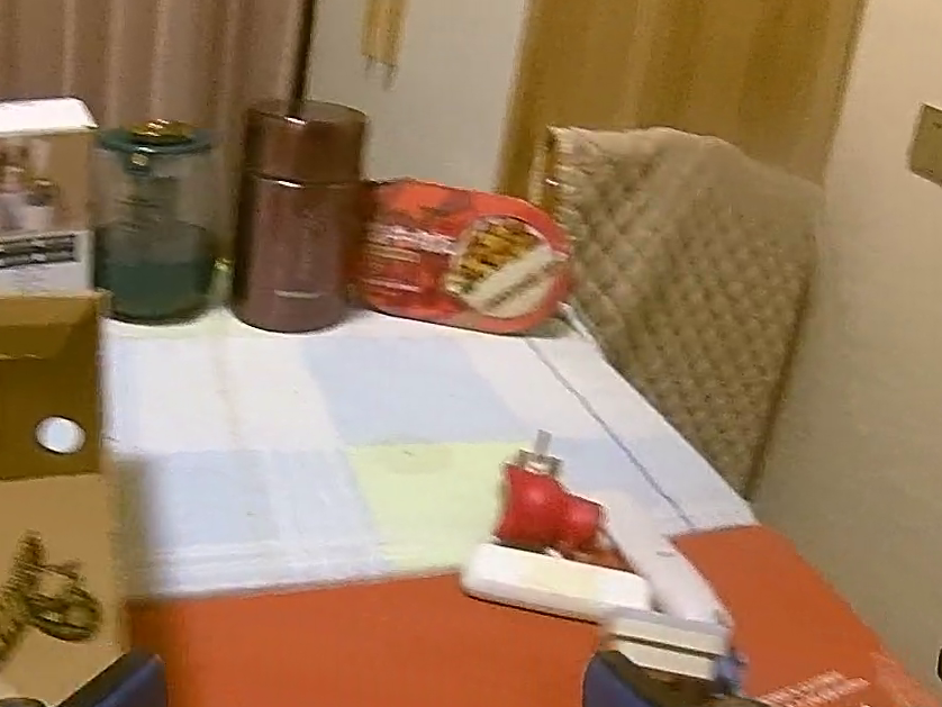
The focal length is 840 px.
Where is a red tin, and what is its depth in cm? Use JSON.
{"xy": [469, 259], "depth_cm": 77.5}
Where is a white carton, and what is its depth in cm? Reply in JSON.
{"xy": [14, 214], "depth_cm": 60.6}
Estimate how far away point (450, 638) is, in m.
0.456
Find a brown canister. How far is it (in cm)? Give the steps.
Pixel: (302, 230)
Opposite edges: (290, 333), (311, 104)
Span in pixels = √((311 − 290)² + (333 − 104)²) = 230 px
Actual span ≈ 20.4 cm
Depth = focal length × actual span ÷ span in pixels = 840 × 20.4 ÷ 230 = 74.5 cm
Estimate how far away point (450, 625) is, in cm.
46.5
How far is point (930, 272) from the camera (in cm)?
87.2
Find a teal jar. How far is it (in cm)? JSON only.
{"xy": [156, 225], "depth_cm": 67.6}
